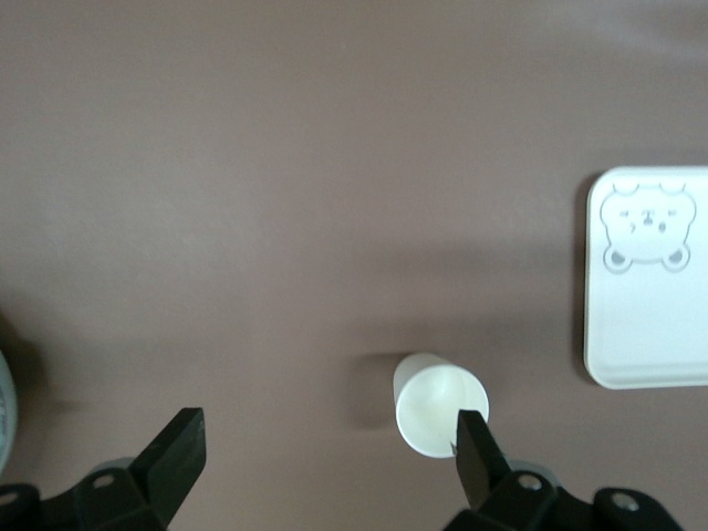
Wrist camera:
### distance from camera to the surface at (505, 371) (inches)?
17.2 in

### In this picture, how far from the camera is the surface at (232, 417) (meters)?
0.421 m

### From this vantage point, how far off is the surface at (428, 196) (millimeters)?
419 mm

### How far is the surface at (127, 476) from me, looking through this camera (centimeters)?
11.0 cm

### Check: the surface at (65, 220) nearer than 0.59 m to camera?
yes

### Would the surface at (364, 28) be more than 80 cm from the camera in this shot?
no

